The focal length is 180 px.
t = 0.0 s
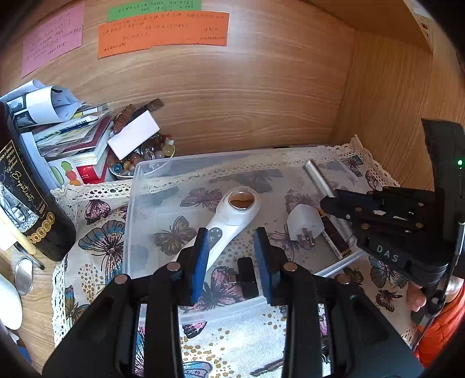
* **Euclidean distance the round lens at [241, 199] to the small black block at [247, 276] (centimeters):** 8.3
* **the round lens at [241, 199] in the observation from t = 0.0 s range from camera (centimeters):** 19.8
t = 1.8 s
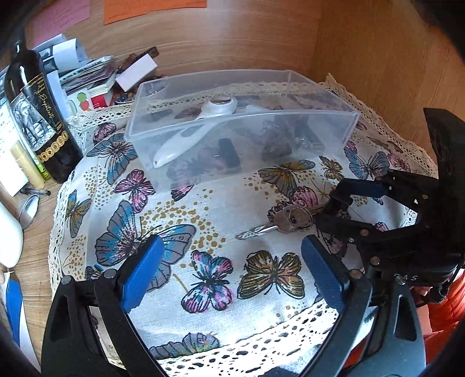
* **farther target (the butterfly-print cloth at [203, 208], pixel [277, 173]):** pixel [277, 173]
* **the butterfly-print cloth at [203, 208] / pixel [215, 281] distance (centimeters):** 6.7
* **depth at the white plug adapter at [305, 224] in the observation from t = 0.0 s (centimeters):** 18.6
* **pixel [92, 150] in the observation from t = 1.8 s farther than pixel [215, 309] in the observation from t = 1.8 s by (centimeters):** 8.9
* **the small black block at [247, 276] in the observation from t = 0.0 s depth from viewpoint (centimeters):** 16.1
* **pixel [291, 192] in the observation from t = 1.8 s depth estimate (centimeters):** 18.1
